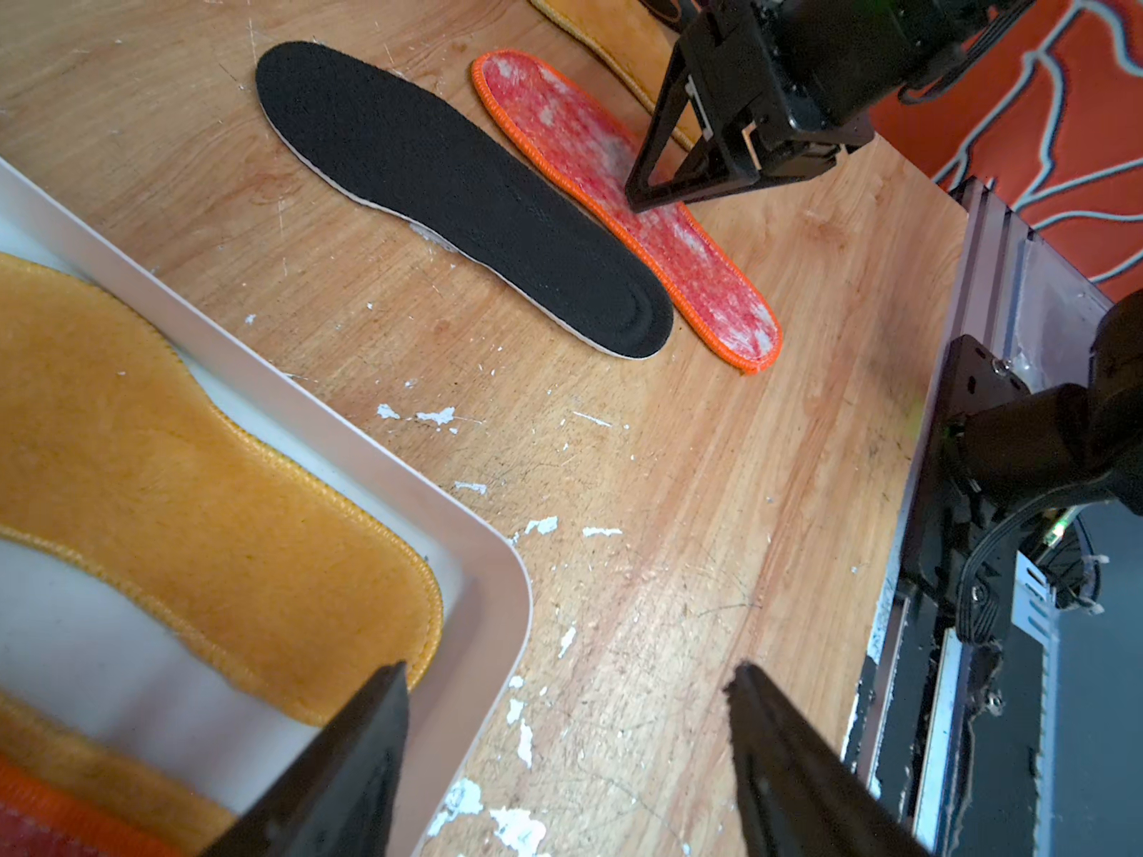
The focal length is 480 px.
Q: How far is the red-and-white mottled insole @ x=562, y=129 from the black felt insole @ x=386, y=141? Report lengths in cm.
A: ~10.2 cm
Q: From the image, estimate how long the black felt insole @ x=386, y=141 really is. Report lengths in cm.
A: Looks like 23.8 cm.
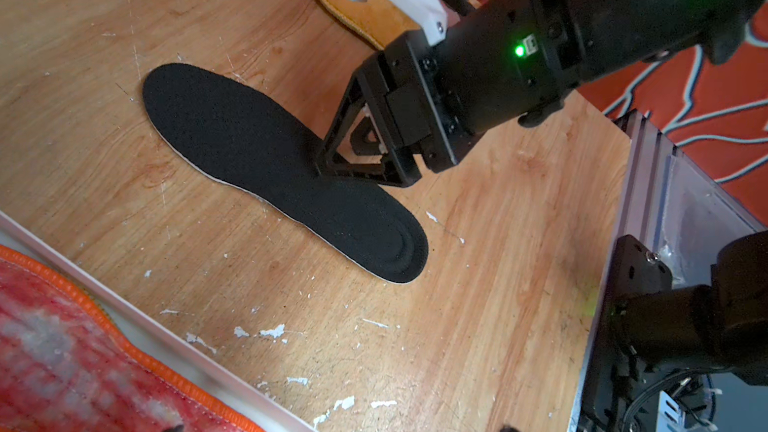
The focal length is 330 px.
Q: From the image, estimate how long the black insole @ x=227, y=127 really is. Report lengths in cm.
A: Looks like 23.7 cm.
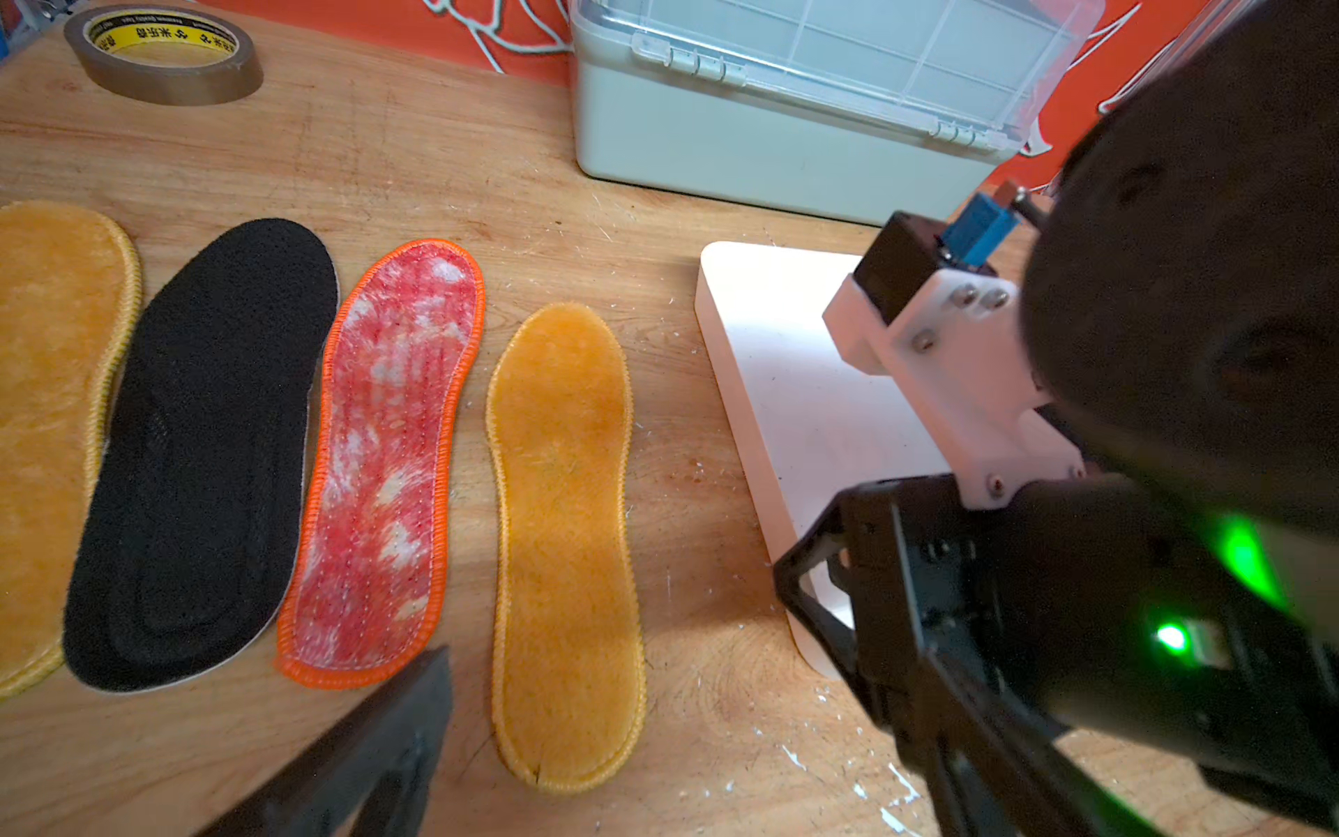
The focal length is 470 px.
Q: From the image, estimate how long the red-and-white mottled insole @ x=360, y=614 really is. Report lengths in cm.
A: Looks like 23.6 cm.
